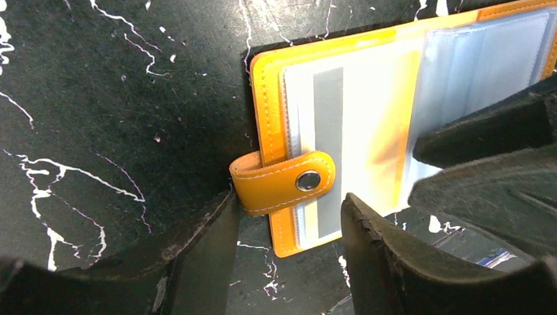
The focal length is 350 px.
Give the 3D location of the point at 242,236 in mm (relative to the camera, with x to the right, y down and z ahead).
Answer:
(-17, 36, 165)

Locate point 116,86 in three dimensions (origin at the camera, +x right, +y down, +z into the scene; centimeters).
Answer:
(-5.0, -2.2, 11.1)

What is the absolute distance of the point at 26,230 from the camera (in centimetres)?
12.5

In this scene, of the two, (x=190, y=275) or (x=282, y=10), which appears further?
(x=282, y=10)

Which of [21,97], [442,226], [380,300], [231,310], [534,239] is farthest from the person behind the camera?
[442,226]

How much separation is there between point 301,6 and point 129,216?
100mm

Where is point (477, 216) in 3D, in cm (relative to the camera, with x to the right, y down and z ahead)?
(7.5, 2.2, 12.9)

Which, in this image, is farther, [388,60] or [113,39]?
[388,60]

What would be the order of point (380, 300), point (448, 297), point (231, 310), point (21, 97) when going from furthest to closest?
1. point (231, 310)
2. point (21, 97)
3. point (380, 300)
4. point (448, 297)

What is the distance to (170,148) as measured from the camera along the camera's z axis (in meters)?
0.129

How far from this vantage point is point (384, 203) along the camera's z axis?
17.9 centimetres

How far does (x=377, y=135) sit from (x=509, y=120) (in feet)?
0.174

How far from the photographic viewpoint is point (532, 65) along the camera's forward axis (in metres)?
0.163

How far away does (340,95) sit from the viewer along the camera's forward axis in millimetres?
135

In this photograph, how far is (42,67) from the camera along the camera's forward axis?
0.333 ft

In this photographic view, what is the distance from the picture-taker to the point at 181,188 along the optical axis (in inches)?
5.49

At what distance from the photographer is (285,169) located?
13.1 centimetres

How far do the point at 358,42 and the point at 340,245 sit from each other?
0.377 ft

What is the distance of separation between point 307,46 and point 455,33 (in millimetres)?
66

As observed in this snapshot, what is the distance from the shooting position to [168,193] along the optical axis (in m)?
0.138

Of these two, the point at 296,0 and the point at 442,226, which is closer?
the point at 296,0
